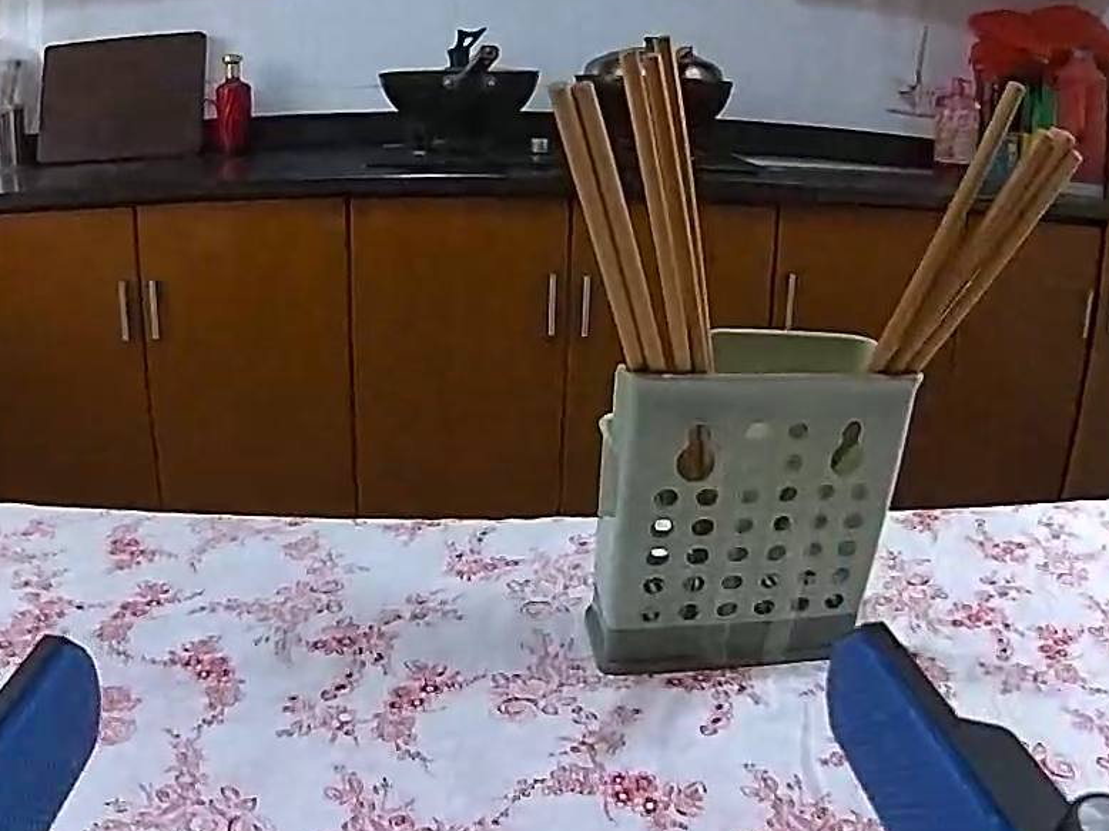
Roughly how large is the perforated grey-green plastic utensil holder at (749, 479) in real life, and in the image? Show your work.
Real size ~ 15.5 cm
Edges: (740, 665), (765, 330)
Size in the image = sqrt((765 - 740)**2 + (665 - 330)**2) = 336 px
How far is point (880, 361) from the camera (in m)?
0.334
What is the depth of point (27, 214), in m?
1.435
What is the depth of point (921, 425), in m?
1.603
